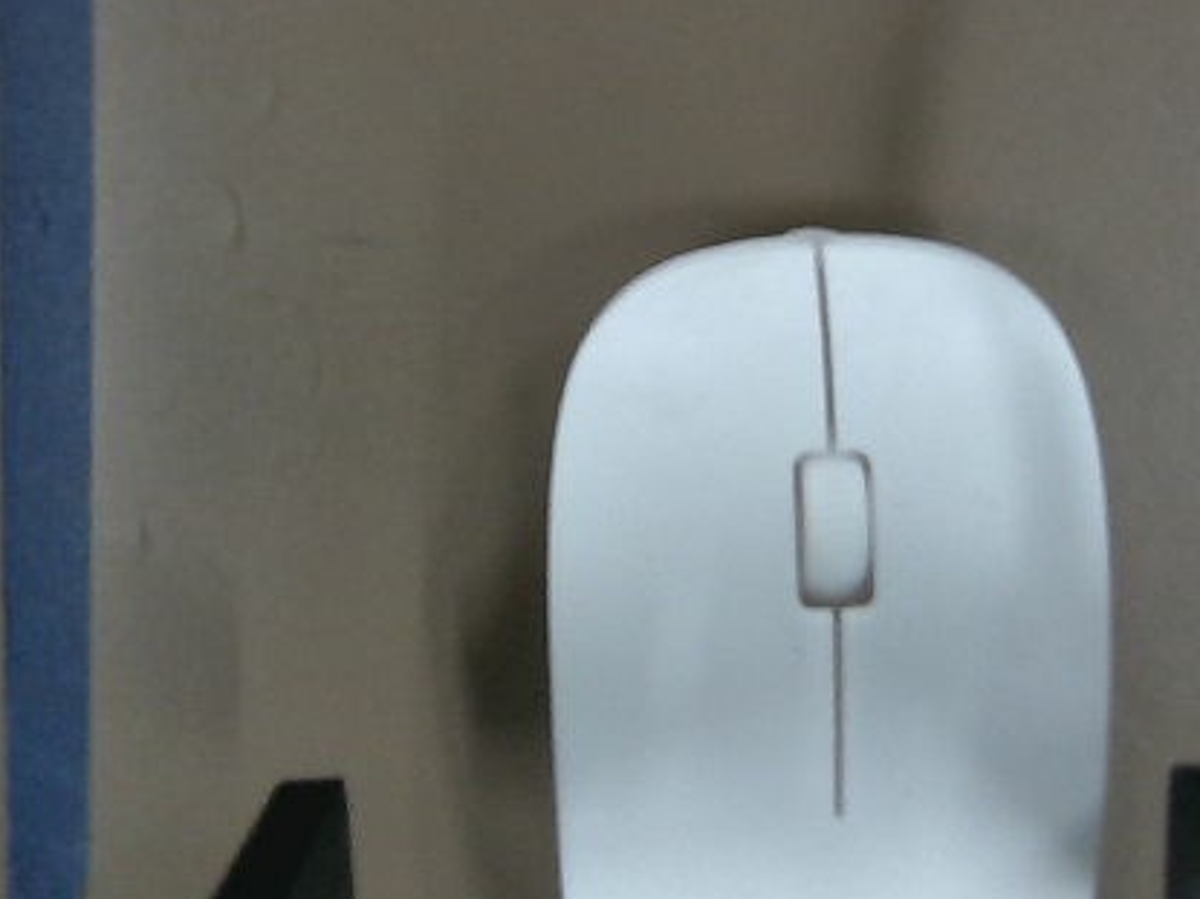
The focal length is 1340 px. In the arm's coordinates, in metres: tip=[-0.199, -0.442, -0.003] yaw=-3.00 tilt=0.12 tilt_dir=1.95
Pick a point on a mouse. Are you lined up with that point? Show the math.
Mouse: pixel (825, 637)
Going straight down, the gripper lands at: (749, 801)
Error right in the picture ≈ 0.005 m
Error up in the picture ≈ 0.031 m
Picture right, in the arm's axes = (cos(yaw), sin(yaw)) = (cos(-3.00), sin(-3.00)) = (-0.990, -0.141)
Picture up, in the arm's axes = (-sin(yaw), cos(yaw)) = (0.141, -0.990)
Move = error right × picture right + error up × picture up = 0.005 × (-0.990, -0.141) + 0.031 × (0.141, -0.990) = (-0.001, -0.031) m
Goal = tip + move = (-0.199, -0.442) + (-0.001, -0.031) = (-0.200, -0.473) m
Distance to move = √((-0.001)² + (-0.031)²) = 0.031 m
Lined up (within 0.02 m)? 0.031 ≥ 0.02, so no
